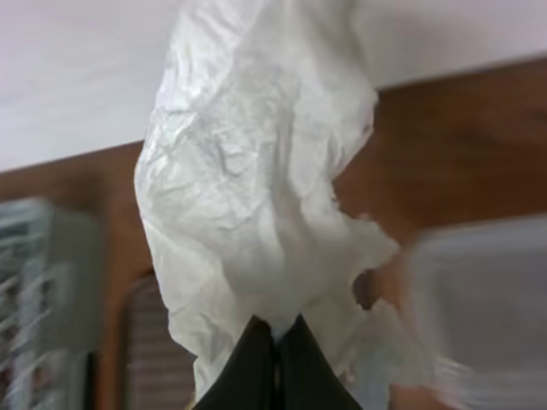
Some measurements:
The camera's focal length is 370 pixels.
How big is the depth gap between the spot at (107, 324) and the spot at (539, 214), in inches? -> ~3.4 inches
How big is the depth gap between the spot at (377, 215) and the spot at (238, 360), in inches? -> ~13.8 inches
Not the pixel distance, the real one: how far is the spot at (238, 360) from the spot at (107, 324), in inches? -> ~17.9 inches
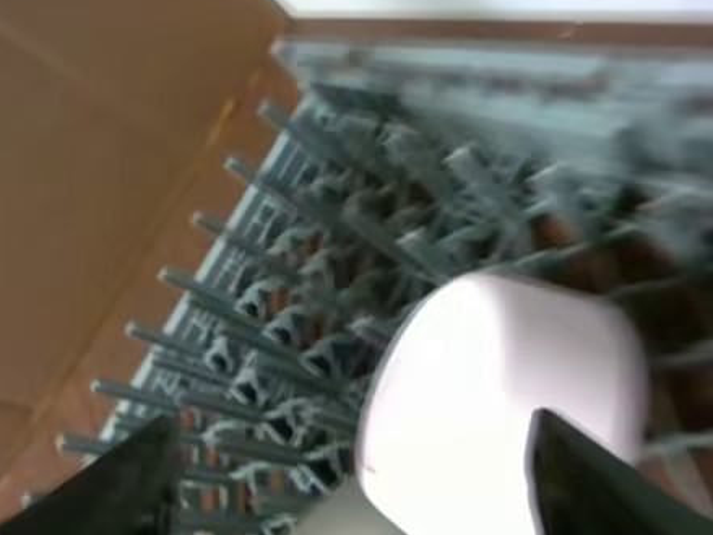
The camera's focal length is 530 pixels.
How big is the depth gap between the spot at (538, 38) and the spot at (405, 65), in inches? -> ~2.7 inches
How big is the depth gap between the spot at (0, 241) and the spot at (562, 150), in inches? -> ~11.0 inches
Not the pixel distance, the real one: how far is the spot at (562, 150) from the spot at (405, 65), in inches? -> ~4.8 inches
